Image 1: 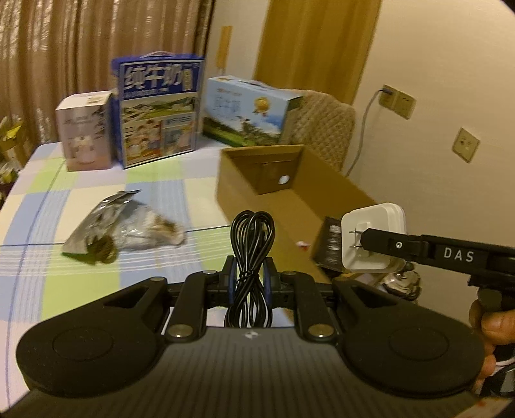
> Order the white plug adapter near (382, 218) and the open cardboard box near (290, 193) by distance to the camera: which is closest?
The white plug adapter.
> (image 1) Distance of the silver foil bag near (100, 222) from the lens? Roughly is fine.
~15 inches.
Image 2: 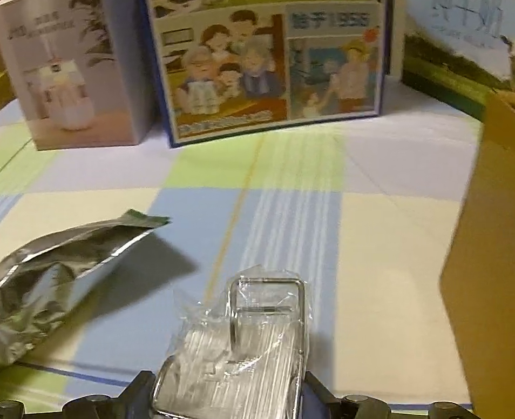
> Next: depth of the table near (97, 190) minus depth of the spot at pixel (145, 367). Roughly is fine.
~5 inches.
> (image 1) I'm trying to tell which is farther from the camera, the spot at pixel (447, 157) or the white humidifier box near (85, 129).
The spot at pixel (447, 157).
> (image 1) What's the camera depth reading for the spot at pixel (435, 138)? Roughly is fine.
~25 inches.
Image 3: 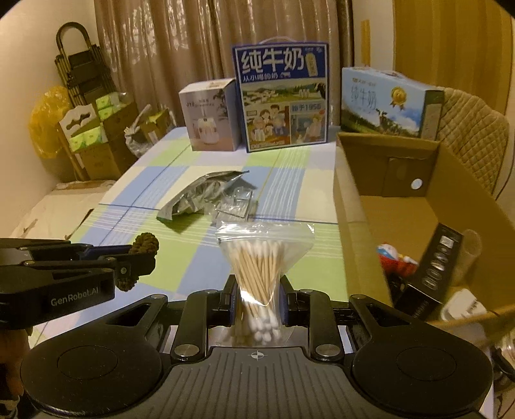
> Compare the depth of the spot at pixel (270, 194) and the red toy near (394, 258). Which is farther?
The spot at pixel (270, 194).
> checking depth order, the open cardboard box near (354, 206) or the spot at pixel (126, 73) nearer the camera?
The open cardboard box near (354, 206).
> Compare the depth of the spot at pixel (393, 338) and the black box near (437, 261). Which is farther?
The black box near (437, 261).
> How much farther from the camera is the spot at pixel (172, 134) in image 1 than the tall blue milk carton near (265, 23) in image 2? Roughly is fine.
11 inches.
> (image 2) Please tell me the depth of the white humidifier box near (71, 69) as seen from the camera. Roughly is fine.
~14 inches.
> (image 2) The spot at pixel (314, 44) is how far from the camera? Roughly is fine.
~14 inches.
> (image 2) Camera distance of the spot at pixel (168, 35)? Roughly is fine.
~13 inches.
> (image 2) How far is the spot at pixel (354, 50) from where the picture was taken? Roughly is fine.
~14 inches.
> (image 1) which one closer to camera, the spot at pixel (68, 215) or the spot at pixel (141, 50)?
The spot at pixel (68, 215).
